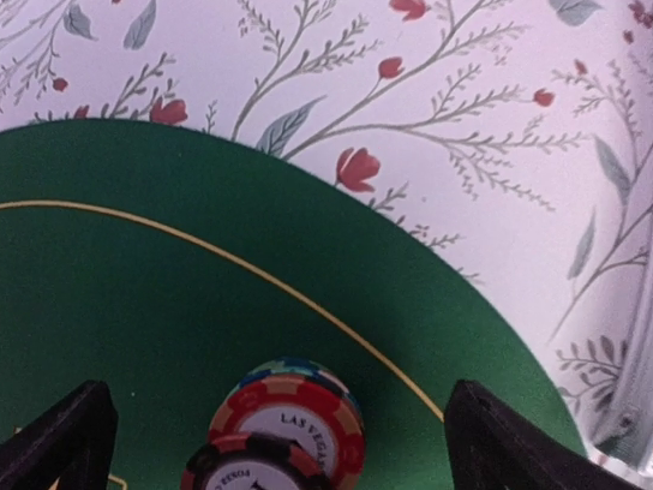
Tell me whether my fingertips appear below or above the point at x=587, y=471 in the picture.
Above.

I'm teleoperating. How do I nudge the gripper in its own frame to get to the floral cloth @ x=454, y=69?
Right 6.5 centimeters, up 7.2 centimeters, forward 8.4 centimeters.

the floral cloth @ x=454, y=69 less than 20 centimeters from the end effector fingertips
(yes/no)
Yes.

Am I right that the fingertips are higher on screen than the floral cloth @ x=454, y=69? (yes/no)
No.

